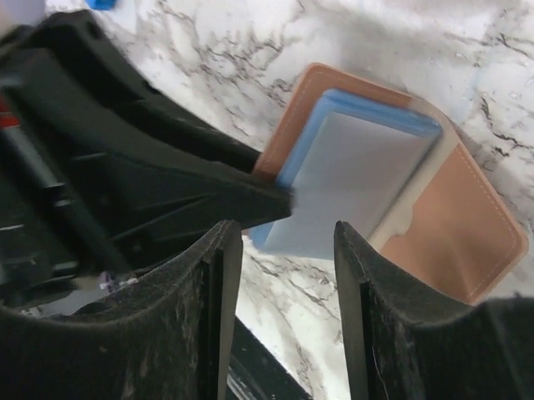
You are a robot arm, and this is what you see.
### How far does the hand need to go straight ahead to be even with the card holder at (448, 234), in meters?
Roughly 0.012 meters

### By how much, and which way, is the card holder at (448, 234) off to the side of the gripper, in meters?
Right: 0.069 meters

